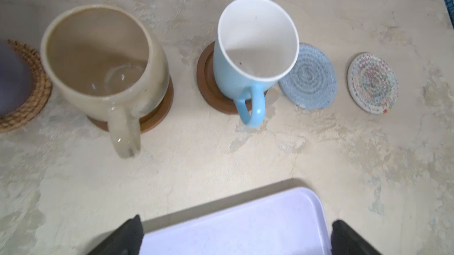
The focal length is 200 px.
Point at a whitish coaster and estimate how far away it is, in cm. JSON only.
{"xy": [372, 85], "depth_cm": 34.5}
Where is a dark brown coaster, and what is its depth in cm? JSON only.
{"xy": [208, 85], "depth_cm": 27.5}
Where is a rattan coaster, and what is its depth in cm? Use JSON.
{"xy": [38, 98], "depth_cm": 23.2}
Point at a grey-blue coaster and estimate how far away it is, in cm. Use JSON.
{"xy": [312, 81], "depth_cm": 31.8}
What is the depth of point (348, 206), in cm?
30.0
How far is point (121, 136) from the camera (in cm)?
17.3
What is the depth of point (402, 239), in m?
0.309
